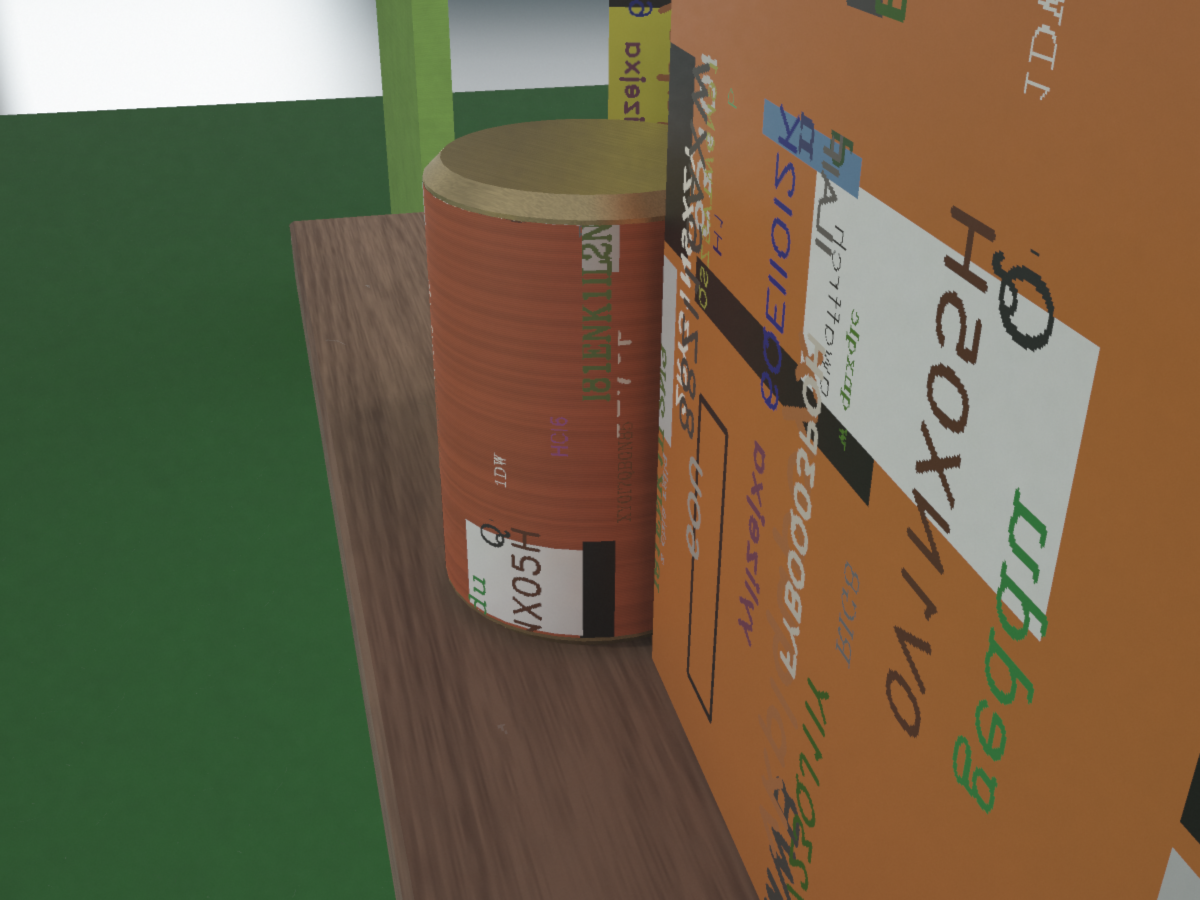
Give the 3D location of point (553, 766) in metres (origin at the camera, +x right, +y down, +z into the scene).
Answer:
(-0.010, 0.066, 0.265)

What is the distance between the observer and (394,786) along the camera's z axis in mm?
260

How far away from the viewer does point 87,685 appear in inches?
60.67

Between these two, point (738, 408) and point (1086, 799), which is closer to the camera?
point (1086, 799)

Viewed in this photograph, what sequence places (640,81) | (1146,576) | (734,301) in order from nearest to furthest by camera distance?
(1146,576) < (734,301) < (640,81)

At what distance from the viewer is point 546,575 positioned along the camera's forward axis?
0.29 meters

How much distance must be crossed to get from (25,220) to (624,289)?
130.86 inches

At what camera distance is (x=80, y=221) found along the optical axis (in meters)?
3.19

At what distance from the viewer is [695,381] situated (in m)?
0.24

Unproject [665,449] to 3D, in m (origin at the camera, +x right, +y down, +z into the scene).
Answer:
(0.014, 0.000, 0.266)

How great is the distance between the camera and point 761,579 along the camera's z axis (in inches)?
8.38

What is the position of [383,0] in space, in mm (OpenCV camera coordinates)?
(-416, -864, 2430)

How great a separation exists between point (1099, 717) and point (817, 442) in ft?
0.23

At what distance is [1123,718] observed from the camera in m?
0.12

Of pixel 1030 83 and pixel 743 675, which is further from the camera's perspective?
pixel 743 675

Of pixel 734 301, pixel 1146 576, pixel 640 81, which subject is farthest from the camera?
pixel 640 81

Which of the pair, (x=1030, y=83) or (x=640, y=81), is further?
(x=640, y=81)

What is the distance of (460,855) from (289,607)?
1.50m

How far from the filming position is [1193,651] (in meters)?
0.10

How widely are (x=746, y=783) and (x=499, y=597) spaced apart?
0.09m

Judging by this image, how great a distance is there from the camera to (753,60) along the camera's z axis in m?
0.19

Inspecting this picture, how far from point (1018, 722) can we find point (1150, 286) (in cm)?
5.1
